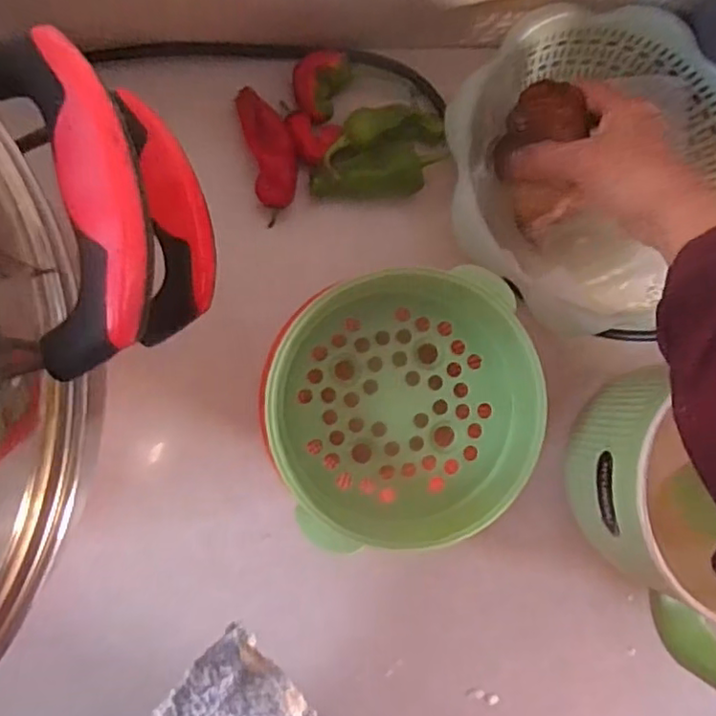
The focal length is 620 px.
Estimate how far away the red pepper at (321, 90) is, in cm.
47.6
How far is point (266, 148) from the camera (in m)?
0.447
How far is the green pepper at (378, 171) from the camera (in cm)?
47.4
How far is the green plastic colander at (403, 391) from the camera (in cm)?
41.0
